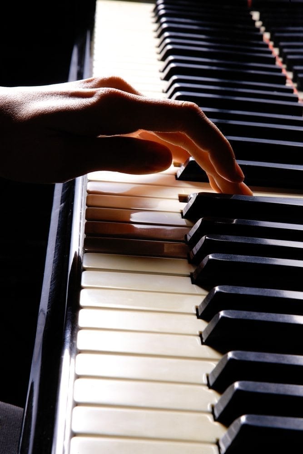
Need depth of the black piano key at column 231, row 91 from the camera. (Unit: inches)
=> approximately 18.9 in
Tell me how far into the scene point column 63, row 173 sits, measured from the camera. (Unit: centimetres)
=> approximately 37.0 cm
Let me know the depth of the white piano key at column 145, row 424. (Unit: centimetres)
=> approximately 29.0 cm
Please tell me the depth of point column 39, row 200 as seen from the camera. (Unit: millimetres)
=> approximately 634 mm
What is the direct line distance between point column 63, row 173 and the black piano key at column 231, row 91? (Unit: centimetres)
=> approximately 15.3 cm
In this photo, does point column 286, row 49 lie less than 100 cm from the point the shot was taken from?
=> yep
